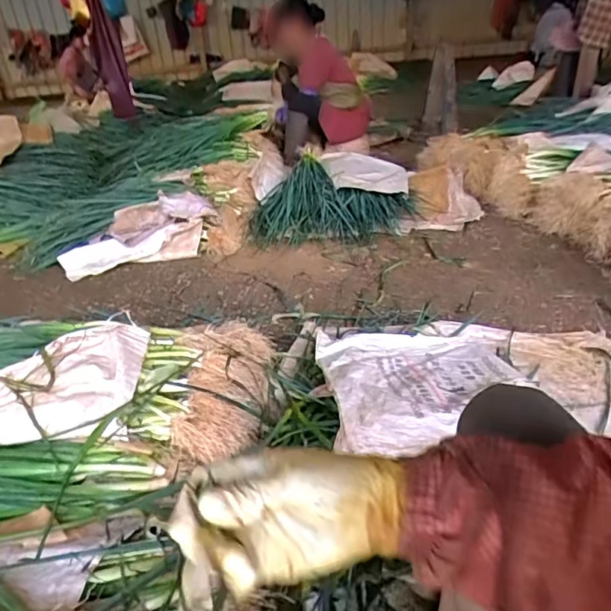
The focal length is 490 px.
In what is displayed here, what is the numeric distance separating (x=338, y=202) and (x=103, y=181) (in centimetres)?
124.1

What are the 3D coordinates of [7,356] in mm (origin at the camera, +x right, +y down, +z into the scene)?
(-542, 93, 896)

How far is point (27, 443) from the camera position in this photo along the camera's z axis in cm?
76.6

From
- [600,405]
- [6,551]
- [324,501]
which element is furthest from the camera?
[600,405]

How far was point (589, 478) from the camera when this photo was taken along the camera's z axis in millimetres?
313

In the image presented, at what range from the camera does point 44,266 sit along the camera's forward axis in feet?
6.059

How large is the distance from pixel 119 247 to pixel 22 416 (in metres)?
1.129

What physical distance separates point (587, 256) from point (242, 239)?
1251mm

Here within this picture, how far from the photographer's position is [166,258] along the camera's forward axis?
6.038 ft

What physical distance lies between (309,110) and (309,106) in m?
0.064

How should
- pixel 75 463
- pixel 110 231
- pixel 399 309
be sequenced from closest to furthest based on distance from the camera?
pixel 75 463, pixel 399 309, pixel 110 231

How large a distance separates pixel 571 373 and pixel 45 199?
2.186 metres

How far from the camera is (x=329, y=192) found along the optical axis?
6.802 ft

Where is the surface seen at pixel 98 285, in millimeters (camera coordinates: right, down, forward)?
(-751, -72, 1787)

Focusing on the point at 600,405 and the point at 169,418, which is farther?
the point at 600,405

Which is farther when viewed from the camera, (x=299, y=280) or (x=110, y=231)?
(x=110, y=231)

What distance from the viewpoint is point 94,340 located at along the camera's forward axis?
2.938 feet

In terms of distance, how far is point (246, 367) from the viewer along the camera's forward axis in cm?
89.5

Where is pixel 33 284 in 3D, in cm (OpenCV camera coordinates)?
(-98.7, -7.7, 178.9)

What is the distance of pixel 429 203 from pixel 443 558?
1.989 meters

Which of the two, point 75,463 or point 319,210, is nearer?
point 75,463

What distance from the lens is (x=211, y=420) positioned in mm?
791

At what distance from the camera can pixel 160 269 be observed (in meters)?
1.851
